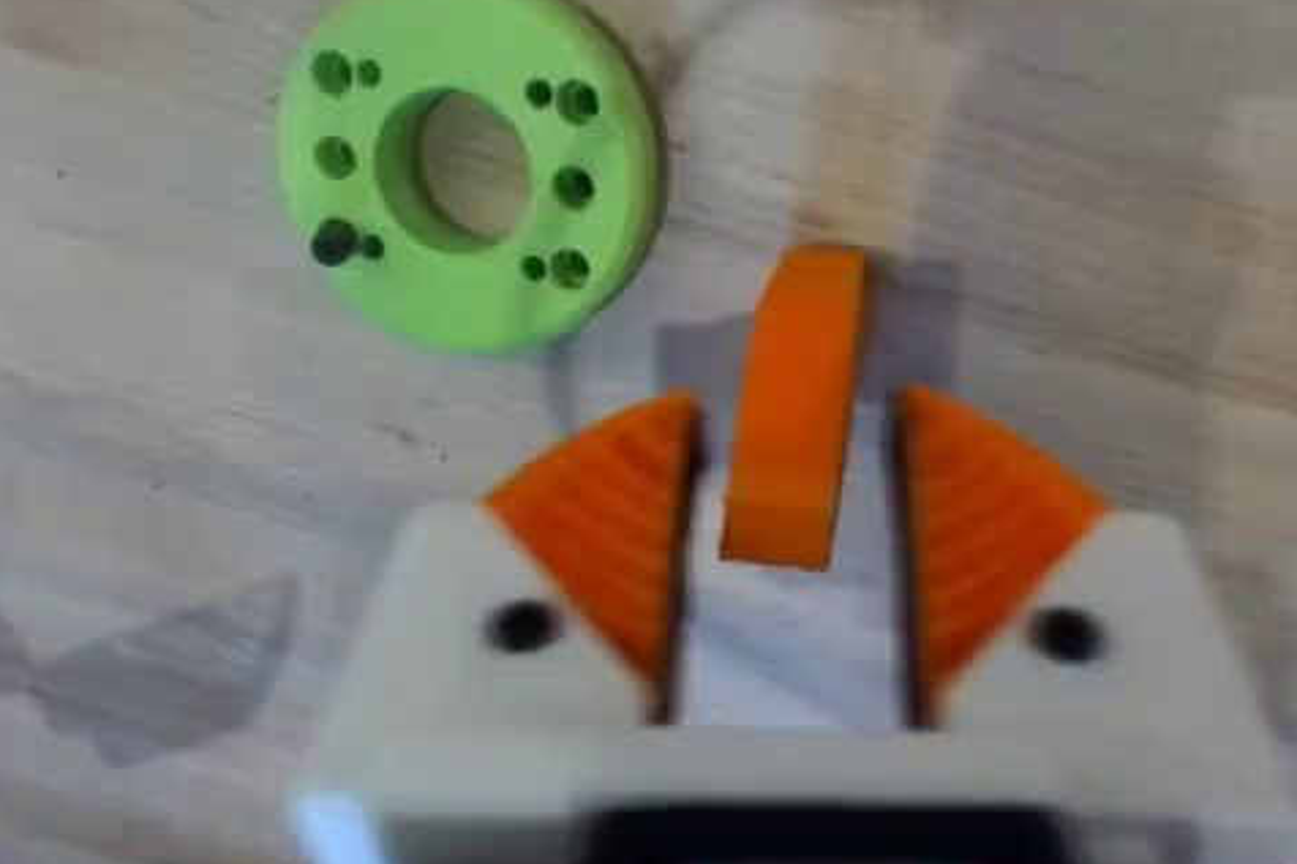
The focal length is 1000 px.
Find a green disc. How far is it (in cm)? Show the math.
Position in the image: (437, 34)
Edges: (282, 160), (660, 160)
Apparent size = 660 - 282 = 378 px
Real size ~ 9.0 cm
Depth = focal length * real size / apparent size = 1000 * 9.0 / 378 = 23.8 cm
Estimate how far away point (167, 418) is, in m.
0.284
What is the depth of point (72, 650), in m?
0.315
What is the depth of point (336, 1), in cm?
24.3
